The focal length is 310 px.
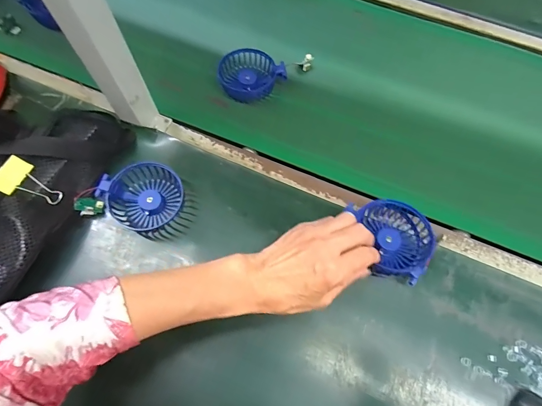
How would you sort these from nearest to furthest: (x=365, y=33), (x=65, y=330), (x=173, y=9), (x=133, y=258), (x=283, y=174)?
1. (x=65, y=330)
2. (x=133, y=258)
3. (x=283, y=174)
4. (x=173, y=9)
5. (x=365, y=33)

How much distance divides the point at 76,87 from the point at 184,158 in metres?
0.217

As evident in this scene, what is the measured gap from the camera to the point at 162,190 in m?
0.417

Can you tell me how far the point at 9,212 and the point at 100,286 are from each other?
0.592ft

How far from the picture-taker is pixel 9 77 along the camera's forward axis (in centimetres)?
49.8

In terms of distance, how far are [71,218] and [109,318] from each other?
20.3 centimetres

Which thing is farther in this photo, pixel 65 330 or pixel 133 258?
pixel 133 258

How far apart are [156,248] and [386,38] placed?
69.6 cm

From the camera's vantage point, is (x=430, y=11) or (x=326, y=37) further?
(x=326, y=37)

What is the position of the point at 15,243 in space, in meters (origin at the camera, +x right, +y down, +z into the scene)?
(-0.277, 0.045, 0.351)

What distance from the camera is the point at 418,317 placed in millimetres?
361

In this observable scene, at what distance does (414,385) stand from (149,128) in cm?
46.8

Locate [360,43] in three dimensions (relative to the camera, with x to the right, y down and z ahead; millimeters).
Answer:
(215, -379, 740)

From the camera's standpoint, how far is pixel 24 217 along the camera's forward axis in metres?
0.364

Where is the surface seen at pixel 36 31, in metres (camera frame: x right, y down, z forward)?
(-0.404, -0.295, 0.564)

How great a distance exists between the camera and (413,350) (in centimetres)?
34.9

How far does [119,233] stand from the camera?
0.401 meters

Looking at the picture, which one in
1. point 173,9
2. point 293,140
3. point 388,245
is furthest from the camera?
point 293,140

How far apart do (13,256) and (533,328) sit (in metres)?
0.595

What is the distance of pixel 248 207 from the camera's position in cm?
42.1

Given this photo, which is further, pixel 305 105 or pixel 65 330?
pixel 305 105

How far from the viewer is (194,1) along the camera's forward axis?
23.56 inches

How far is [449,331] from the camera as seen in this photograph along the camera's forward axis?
354 millimetres
